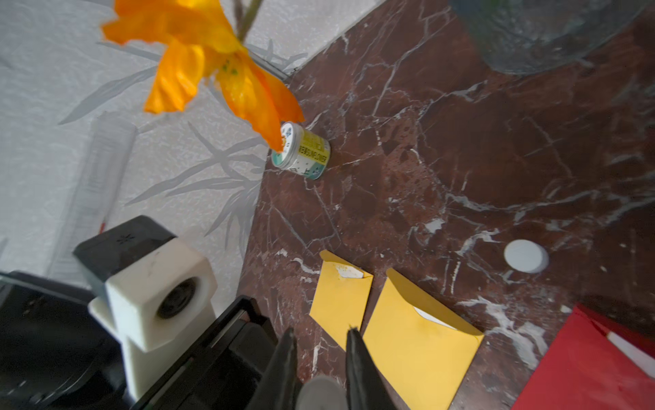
In the image, the sideways direction toward the red envelope for the gripper is right.
camera-frame move from the red envelope at (585, 376) to the white cap at (526, 257): 0.020 meters left, 0.072 meters up and 0.023 meters forward
